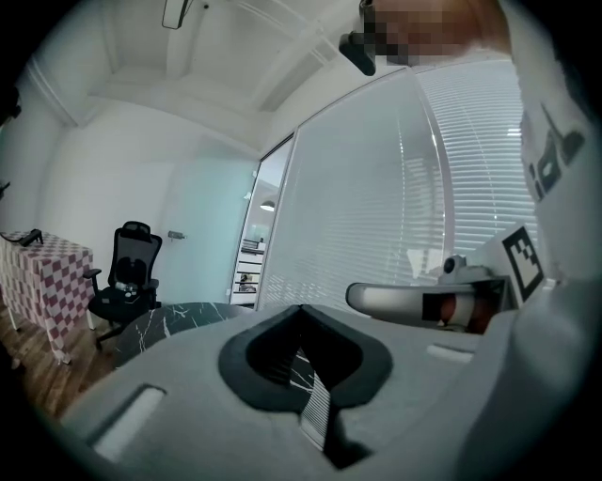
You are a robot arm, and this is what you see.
- Point to any blinds. Answer "None" if you can't see it.
- (376, 187)
- which one closer to camera, pixel (223, 240) or pixel (345, 257)?
- Pixel (345, 257).
